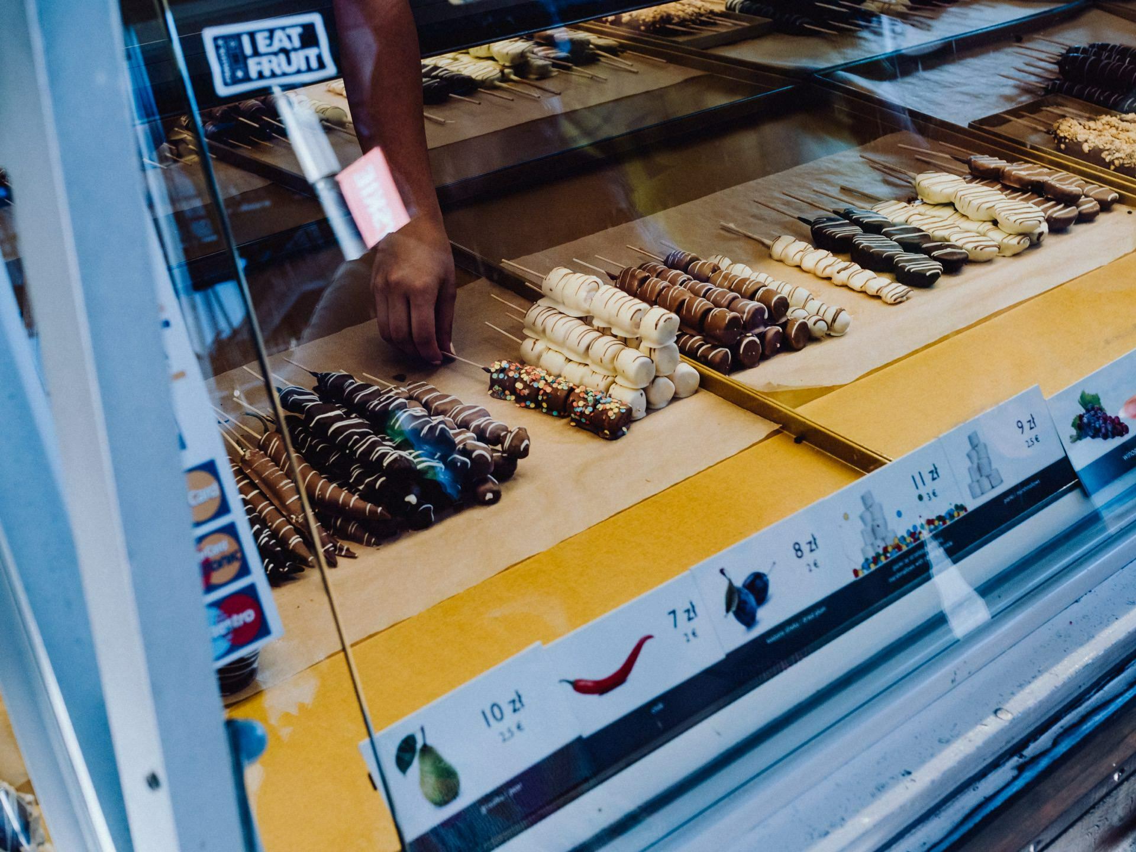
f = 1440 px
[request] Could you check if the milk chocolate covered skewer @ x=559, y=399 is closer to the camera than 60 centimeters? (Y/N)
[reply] N
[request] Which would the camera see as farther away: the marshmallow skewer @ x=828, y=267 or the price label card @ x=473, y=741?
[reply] the marshmallow skewer
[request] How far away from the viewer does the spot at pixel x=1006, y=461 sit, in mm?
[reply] 1150 millimeters
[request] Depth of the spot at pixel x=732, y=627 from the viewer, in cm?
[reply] 99.7 centimeters
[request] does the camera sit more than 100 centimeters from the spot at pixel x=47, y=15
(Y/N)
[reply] N
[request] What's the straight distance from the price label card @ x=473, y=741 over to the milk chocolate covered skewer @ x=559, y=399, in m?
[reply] 0.479 meters
